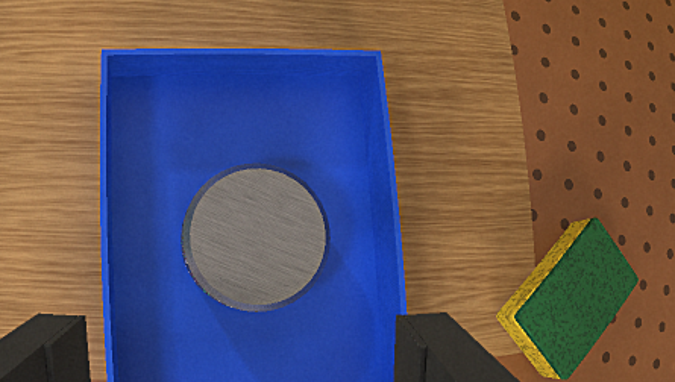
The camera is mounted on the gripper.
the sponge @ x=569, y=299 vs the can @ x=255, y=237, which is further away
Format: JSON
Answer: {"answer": "sponge"}
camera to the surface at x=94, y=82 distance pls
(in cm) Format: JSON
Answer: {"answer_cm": 35.1}
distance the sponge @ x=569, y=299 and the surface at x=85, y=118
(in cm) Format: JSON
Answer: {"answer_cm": 34.5}
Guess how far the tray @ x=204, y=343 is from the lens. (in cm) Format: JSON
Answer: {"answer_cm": 34.4}
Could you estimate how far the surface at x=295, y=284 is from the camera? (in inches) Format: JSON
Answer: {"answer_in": 13.0}
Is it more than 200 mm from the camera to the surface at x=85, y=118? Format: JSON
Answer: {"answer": true}
